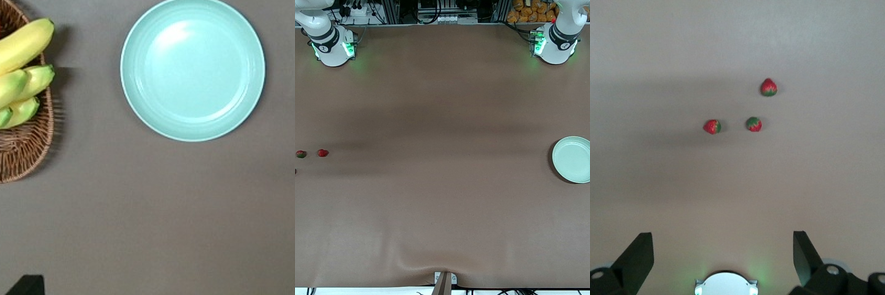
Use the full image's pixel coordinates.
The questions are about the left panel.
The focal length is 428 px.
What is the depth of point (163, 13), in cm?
58.2
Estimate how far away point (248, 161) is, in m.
0.639
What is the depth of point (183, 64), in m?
0.605
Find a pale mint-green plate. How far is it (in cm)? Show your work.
Location: (191, 69)
Opposite edges: (120, 69), (266, 69)
Apparent size = 266 - 120 = 146 px
Physical size ≈ 20.0 cm
Distance from the camera = focal length * physical size / apparent size = 428 * 20.0 / 146 = 58.6 cm
